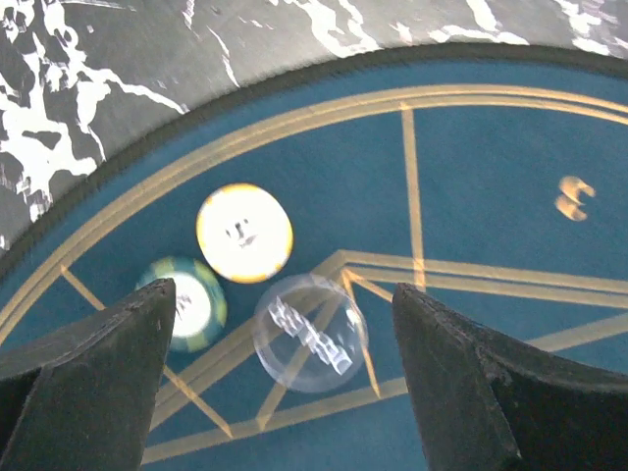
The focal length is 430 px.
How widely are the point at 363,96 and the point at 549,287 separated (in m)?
0.123

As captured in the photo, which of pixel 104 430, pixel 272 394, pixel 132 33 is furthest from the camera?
pixel 272 394

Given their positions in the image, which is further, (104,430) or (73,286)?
(73,286)

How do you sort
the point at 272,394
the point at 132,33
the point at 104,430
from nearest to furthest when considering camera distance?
1. the point at 104,430
2. the point at 132,33
3. the point at 272,394

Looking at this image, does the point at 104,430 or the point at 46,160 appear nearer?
the point at 104,430

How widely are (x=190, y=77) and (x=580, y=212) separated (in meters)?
0.184

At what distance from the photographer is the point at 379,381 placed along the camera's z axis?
202 mm

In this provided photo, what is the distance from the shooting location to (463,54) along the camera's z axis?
0.187 metres

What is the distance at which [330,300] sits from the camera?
0.192 m

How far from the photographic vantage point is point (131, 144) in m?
0.180

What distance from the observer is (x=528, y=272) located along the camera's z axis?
201mm

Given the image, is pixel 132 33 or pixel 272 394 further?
pixel 272 394

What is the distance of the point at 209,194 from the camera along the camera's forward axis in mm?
184

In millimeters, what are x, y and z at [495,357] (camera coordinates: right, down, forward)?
(35, 24, 84)

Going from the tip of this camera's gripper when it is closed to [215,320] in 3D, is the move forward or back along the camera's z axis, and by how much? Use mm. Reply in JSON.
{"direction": "forward", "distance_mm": 38}

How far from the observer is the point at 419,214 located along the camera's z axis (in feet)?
0.632

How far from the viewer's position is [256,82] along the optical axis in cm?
18.1

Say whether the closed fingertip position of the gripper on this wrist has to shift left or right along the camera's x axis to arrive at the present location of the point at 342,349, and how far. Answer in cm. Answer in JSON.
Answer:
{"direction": "right", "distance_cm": 2.5}

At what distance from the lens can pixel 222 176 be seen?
18.3cm

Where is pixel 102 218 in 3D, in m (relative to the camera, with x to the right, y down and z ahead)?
(-0.093, -0.008, 0.181)

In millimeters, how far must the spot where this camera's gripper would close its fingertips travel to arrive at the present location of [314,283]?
44

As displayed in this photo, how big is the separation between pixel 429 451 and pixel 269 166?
123 millimetres

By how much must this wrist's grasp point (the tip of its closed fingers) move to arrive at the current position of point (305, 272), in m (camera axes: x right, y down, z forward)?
(0.007, -0.002, 0.043)

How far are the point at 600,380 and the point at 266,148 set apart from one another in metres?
0.146

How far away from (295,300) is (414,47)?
0.122 m

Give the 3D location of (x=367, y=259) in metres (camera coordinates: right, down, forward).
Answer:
(0.024, 0.011, 0.193)

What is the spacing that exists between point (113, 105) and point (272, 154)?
2.83 inches
